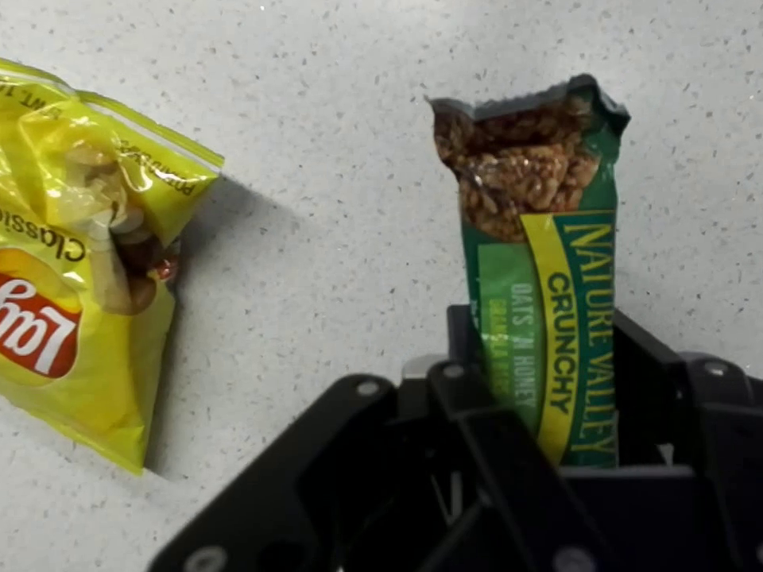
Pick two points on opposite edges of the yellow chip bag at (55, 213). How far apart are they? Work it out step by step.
Physical size ≈ 13.6 cm
Edges: (7, 397), (87, 92)
Apparent size = √((87 − 7)² + (397 − 92)²) = 315 px
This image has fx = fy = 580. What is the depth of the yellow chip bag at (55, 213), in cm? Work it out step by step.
Distance = focal length × physical size / apparent size = 580 × 13.6 / 315 = 25.0 cm
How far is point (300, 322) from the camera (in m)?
0.27
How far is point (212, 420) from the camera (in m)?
0.28
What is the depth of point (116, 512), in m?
0.28
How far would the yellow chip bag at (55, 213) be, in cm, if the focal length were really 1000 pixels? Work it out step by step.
Distance = focal length × physical size / apparent size = 1000 × 13.6 / 315 = 43.2 cm
